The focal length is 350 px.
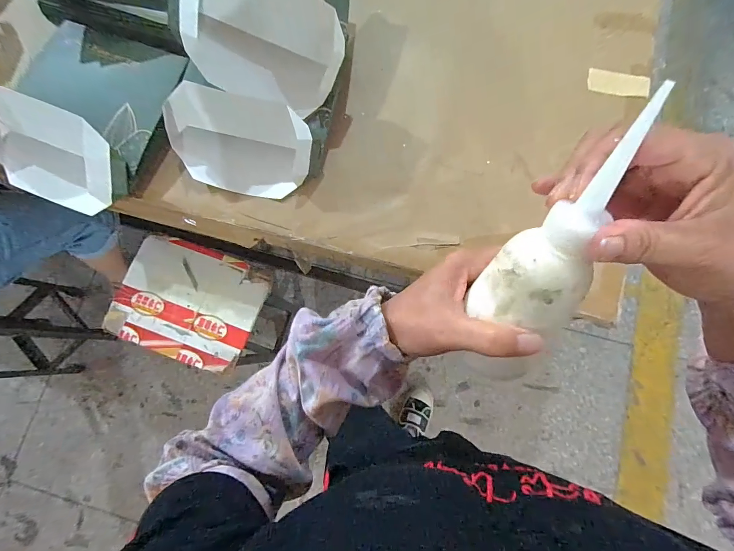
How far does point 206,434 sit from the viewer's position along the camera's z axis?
0.872 ft

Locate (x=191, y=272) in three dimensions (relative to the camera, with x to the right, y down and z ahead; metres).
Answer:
(-0.386, -0.006, 0.771)

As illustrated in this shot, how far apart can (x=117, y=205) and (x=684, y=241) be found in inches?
29.79

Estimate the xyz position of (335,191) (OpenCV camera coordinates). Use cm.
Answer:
(-5.7, -15.5, 64.0)

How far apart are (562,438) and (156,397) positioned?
1.476 metres

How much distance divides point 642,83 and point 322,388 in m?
0.814

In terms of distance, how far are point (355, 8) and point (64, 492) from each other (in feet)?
6.135

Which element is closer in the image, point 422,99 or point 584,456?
point 422,99

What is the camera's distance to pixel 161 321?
753 millimetres

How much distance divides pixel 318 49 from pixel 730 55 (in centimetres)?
204.7

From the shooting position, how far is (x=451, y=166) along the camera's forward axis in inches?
25.07

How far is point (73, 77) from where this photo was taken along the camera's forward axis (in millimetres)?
600

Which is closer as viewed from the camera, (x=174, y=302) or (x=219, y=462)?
(x=219, y=462)

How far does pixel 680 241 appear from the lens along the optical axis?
6.38 inches

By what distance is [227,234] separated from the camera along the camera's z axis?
645mm

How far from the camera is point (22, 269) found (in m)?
1.033

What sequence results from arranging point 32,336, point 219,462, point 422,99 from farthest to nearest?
point 32,336 → point 422,99 → point 219,462

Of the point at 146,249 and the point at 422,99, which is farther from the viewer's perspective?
the point at 146,249

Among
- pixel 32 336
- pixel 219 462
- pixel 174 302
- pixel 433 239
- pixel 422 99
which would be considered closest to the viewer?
pixel 219 462

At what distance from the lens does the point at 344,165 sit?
2.149ft

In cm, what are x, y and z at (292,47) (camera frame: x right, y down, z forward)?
(-11.5, -35.2, 53.9)

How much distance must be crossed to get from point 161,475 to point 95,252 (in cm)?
96.7

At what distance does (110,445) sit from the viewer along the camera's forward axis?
4.460 ft
